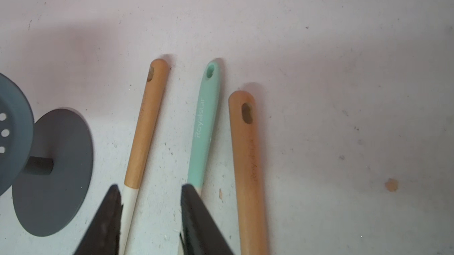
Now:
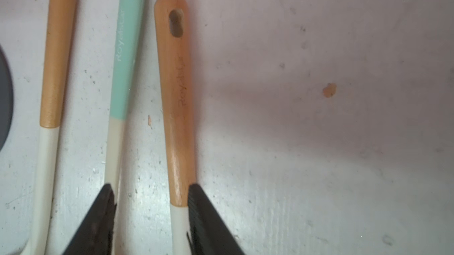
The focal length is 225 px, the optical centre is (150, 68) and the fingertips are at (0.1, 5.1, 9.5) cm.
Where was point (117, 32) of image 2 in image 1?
[196, 115]
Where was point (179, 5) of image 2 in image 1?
[249, 100]
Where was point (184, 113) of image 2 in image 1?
[256, 188]
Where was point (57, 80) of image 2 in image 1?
[144, 147]
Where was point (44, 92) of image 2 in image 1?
[132, 156]
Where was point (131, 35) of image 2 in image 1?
[209, 118]
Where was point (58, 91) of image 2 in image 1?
[143, 156]
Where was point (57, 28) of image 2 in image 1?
[149, 107]
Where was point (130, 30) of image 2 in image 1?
[209, 114]
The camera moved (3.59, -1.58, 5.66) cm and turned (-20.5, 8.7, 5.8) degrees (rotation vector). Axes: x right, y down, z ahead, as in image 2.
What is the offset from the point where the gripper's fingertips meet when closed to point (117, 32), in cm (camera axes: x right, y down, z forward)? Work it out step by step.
Match in image 1: (196, 115)
Lens distortion: small
Corrected for the turn = (196, 115) rotated by (20.5, -8.7, -5.8) degrees = (161, 30)
Parallax in x = 161 - 117 = 44 px
Pixels from centre = 161 - 150 = 11 px
Depth = (focal length × move right - pixels from centre × move ahead) / parallax = (225 × 3.59 - 11 × 5.66) / 44 = (807.75 - 62.26) / 44 = 745.49 / 44 = 16.9 cm
Right of the camera ≈ -2.5 cm
Down from the camera ≈ -2.5 cm
Offset = (right, down, depth) - fingertips = (-2.5, -2.5, 16.9) - (0.1, 5.1, 9.5) = (-2.6, -7.6, 7.4) cm
Between the fingers? no
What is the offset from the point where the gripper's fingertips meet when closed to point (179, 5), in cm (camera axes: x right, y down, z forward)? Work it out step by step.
Match in image 1: (249, 100)
Lens distortion: small
Corrected for the turn = (249, 100) rotated by (20.5, -8.7, -5.8) degrees = (210, 11)
Parallax in x = 210 - 179 = 31 px
Pixels from centre = 210 - 150 = 60 px
Depth = (focal length × move right - pixels from centre × move ahead) / parallax = (225 × 3.59 - 60 × 5.66) / 31 = (807.75 - 339.6) / 31 = 468.15 / 31 = 15.1 cm
Right of the camera ≈ 2.0 cm
Down from the camera ≈ -3.9 cm
Offset = (right, down, depth) - fingertips = (2.0, -3.9, 15.1) - (0.1, 5.1, 9.5) = (1.9, -9.0, 5.6) cm
Between the fingers? no
